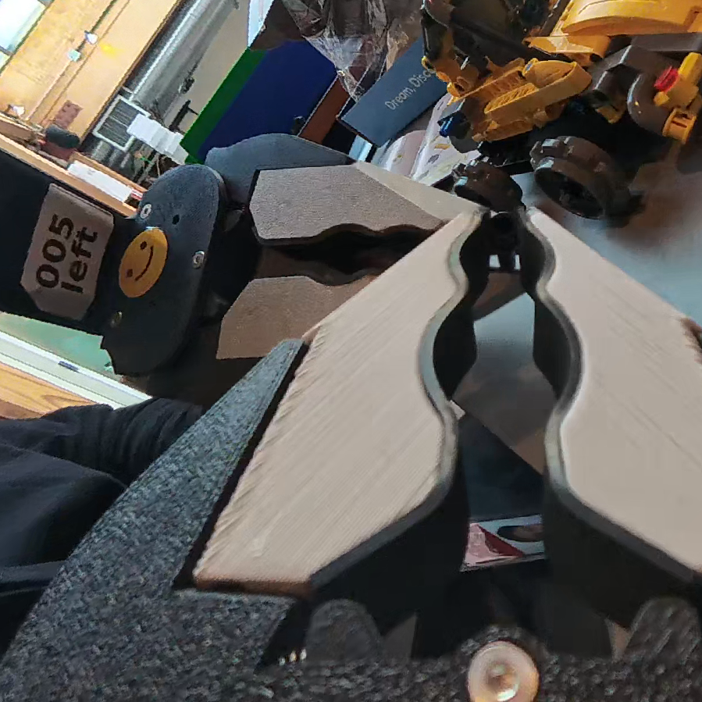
range to the spot at [73, 443] = 44 cm
straight-line distance the spot at [2, 351] to the spot at [354, 469] = 458 cm
the spot at [234, 508] → the spot at [73, 443] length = 39 cm
the spot at [2, 351] distance to camera = 424 cm
farther from lens, the spot at [183, 662] or the spot at [514, 378] = the spot at [514, 378]
